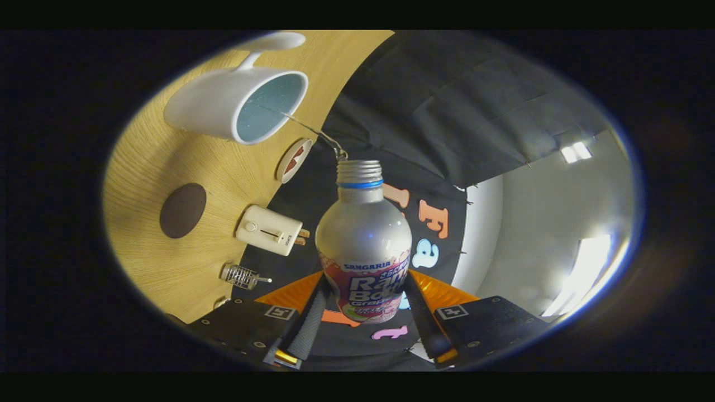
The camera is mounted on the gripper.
Q: Pick the nearer of the cream toaster-like box at pixel column 269, row 230 and the bottle at pixel column 363, row 245.
A. the cream toaster-like box
B. the bottle
A: B
Q: what depth is the point at column 297, row 119 at
A. 87.2 cm
B. 19.7 cm
C. 41.4 cm
A: C
Q: Range to the point at column 243, row 215?
A. 24.5 cm
B. 78.4 cm
C. 140.2 cm
D. 43.8 cm
A: D
Q: How distant is the point at column 244, row 281 from the bottle at pixel column 363, row 245?
A. 28.1 cm
B. 88.4 cm
C. 60.4 cm
D. 41.2 cm
A: C
Q: Camera-to-point at column 244, row 281 range?
A. 136.9 cm
B. 96.0 cm
C. 47.2 cm
D. 67.3 cm
A: C
Q: Estimate the distance from the camera to the point at column 314, row 75.
A. 12.5 cm
B. 58.8 cm
C. 127.8 cm
D. 27.1 cm
A: D
Q: Find the depth of the point at column 394, row 87.
A. 63.0 cm
B. 29.5 cm
A: A
